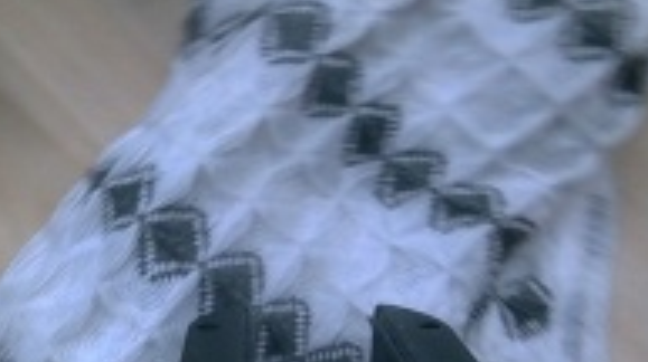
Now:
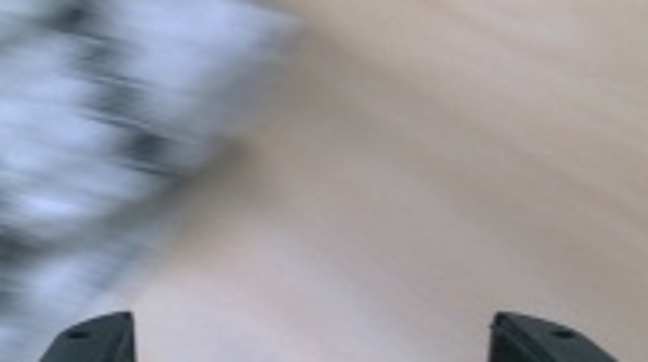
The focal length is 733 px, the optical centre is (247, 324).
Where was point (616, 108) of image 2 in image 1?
out of view
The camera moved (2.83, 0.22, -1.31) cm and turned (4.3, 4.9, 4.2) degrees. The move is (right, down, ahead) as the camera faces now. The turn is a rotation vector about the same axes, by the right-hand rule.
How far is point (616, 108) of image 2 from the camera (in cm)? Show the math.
Same point in image 1: out of view, so can't triangulate
Depth by eye ≈ 16.4 cm
